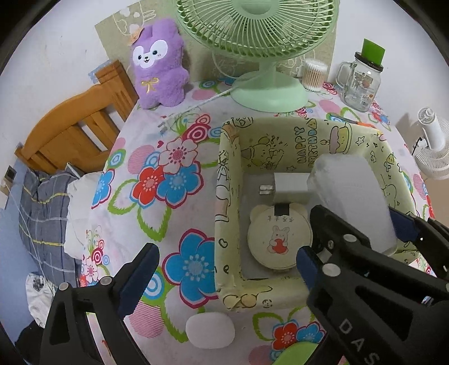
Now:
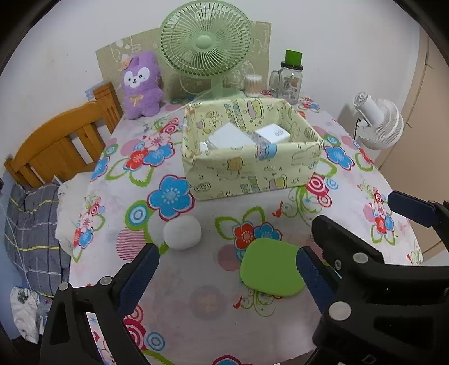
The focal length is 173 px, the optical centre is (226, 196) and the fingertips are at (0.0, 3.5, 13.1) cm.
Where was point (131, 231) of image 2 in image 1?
[146, 306]
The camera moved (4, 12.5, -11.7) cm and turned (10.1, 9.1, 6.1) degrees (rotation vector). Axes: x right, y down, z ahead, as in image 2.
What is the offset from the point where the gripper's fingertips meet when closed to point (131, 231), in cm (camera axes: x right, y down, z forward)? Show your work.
Match in image 1: (146, 306)
Lens distortion: too large to triangulate
Estimated depth ≈ 24.6 cm
Right of the camera ≈ -15.4 cm
Down from the camera ≈ 5.7 cm
From the fingertips = (right, down, depth) - fingertips = (-15.4, 5.7, 24.6) - (0.0, 3.5, 13.1) = (-15.4, 2.2, 11.5) cm
Between the fingers? no
